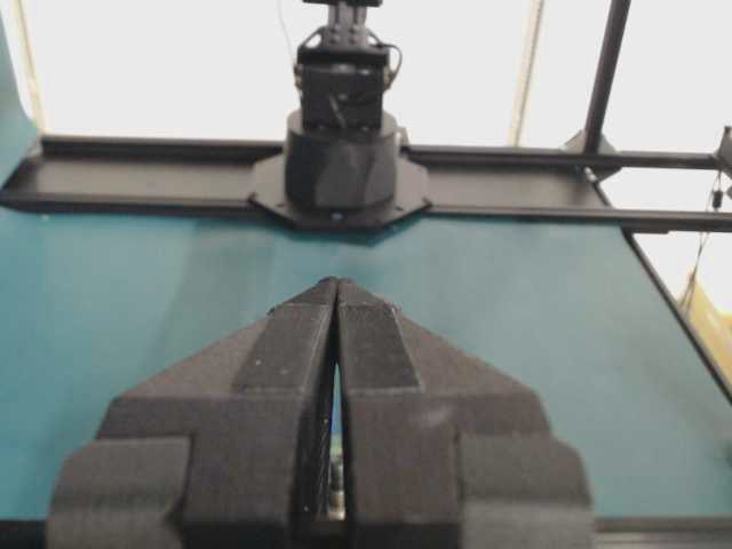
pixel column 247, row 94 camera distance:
1.521 m.
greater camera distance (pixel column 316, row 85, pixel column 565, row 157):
Pixel column 565, row 157.
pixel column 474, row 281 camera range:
0.665 m.
